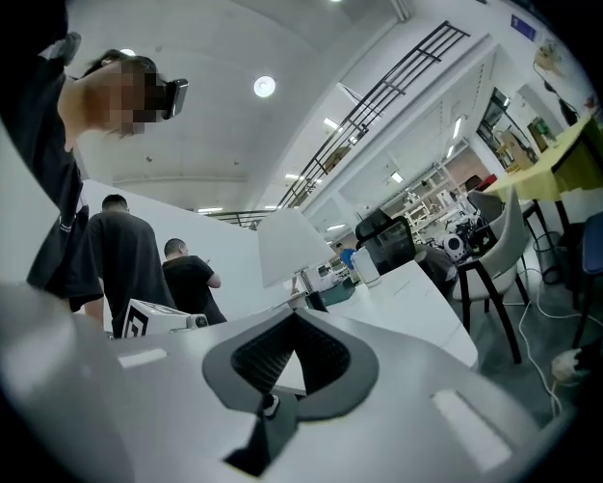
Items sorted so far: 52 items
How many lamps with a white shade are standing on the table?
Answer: Just one
If you measured straight from the shade near <296, 246> to pixel <425, 227> with a ruler, what would you get, in m?
Answer: 3.23 m.
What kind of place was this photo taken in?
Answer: It is a large indoor workspace with white walls, tables and chairs.
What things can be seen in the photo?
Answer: There are people in dark shirts, a lamp, a white bottle, tables, chairs and a black railing.
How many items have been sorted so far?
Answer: 52 items
